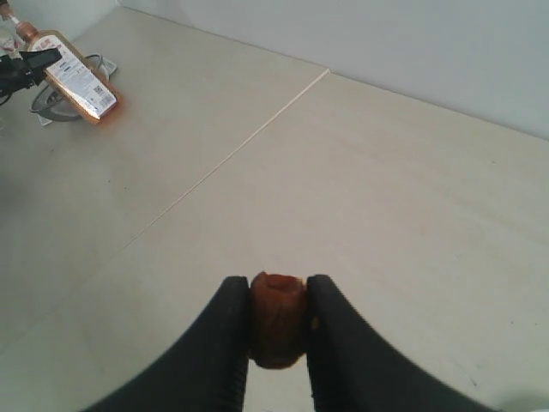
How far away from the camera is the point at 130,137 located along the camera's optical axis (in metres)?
0.86

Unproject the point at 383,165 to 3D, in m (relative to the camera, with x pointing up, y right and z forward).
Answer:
(0.029, 0.129, 0.494)

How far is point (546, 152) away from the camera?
40.8 cm

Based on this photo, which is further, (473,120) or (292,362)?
(473,120)

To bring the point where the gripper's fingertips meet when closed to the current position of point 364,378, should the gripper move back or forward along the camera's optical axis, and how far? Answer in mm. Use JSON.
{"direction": "back", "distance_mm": 51}

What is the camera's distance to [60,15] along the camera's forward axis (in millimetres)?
1581

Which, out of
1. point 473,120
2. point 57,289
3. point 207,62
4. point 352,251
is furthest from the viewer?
point 207,62

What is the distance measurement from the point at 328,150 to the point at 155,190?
299 mm

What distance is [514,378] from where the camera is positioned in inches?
11.85

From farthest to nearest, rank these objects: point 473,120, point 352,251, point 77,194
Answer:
point 77,194, point 473,120, point 352,251

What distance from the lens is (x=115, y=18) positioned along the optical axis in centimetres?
160.2

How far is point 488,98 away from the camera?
0.45 metres

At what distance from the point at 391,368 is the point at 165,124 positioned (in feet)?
2.64

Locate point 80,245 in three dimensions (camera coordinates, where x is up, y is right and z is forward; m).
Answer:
(-0.090, -0.307, 0.681)

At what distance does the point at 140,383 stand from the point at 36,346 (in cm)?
60.5

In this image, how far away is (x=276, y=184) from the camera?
1.830 feet

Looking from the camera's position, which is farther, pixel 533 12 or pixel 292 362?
pixel 533 12

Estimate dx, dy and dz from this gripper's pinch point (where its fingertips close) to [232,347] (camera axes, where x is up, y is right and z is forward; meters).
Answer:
(0.002, -0.010, -0.035)

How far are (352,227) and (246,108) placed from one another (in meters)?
0.35

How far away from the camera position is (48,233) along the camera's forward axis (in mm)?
756

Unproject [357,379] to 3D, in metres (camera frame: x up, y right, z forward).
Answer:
(-0.031, 0.014, 0.069)

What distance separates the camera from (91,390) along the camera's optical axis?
474mm

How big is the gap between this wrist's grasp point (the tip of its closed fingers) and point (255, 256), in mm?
374

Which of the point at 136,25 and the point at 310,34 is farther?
the point at 136,25

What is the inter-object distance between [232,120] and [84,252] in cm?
31.6

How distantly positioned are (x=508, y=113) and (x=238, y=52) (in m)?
0.59

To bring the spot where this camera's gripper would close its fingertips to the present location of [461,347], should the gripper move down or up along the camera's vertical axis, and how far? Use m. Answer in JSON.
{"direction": "down", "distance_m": 0.088}
